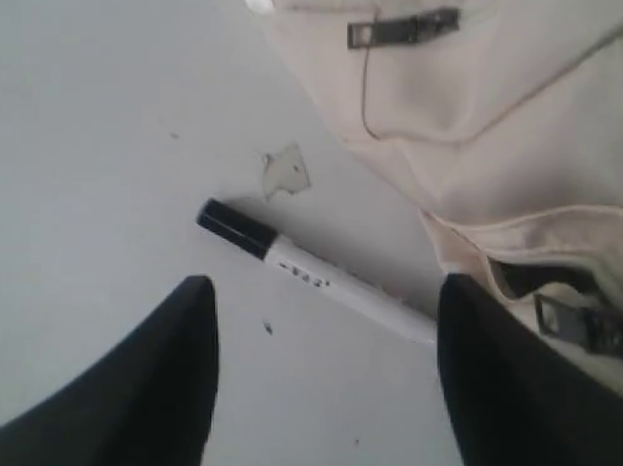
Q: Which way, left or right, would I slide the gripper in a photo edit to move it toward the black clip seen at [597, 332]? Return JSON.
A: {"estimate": "right"}
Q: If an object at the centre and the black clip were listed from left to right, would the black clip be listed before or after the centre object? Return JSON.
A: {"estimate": "after"}
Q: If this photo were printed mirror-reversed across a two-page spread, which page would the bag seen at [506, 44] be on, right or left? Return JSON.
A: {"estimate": "left"}
